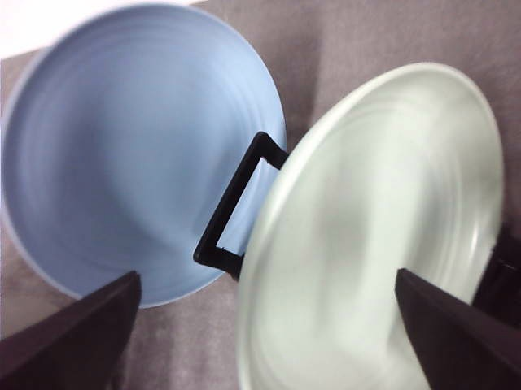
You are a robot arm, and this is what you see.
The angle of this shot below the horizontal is 63 deg.
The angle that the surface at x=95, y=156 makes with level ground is 75 deg.
